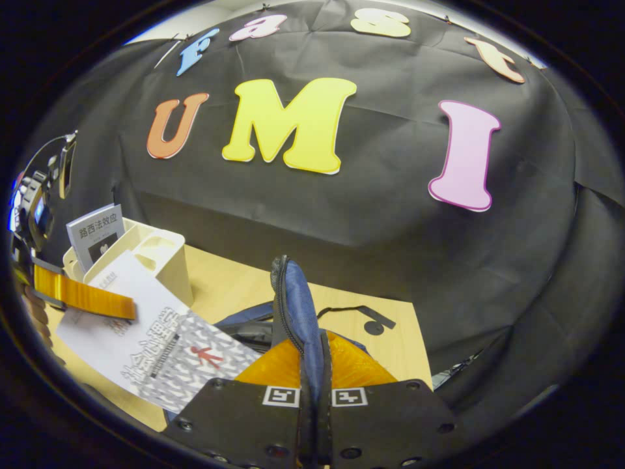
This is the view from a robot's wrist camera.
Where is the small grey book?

The small grey book is in the off-white holder on the left.

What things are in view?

There are colourful letters on a black cloth, a wooden table, books, an off-white holder, a dark blue fabric item, a black strap and gripper fingers.

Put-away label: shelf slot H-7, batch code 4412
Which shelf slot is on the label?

The shelf slot is H-7.

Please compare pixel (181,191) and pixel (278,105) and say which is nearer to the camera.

The closer one is pixel (278,105).

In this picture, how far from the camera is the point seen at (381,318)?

That's 54.3cm.

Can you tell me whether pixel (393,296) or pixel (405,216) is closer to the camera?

Going with pixel (405,216).

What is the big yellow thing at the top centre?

Letter

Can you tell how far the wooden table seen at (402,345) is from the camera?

Looks like 44.5cm.

